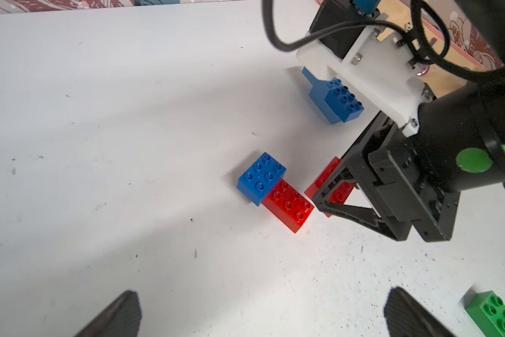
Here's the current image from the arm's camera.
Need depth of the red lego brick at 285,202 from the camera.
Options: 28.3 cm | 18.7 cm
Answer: 28.3 cm
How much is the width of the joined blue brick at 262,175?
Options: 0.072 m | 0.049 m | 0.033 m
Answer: 0.033 m
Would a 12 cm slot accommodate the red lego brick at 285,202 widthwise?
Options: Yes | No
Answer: Yes
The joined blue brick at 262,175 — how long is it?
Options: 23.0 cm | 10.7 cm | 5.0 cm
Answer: 5.0 cm
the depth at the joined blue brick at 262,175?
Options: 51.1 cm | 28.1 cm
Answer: 28.1 cm
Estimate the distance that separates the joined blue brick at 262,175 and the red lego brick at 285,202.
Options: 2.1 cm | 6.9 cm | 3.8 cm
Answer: 3.8 cm
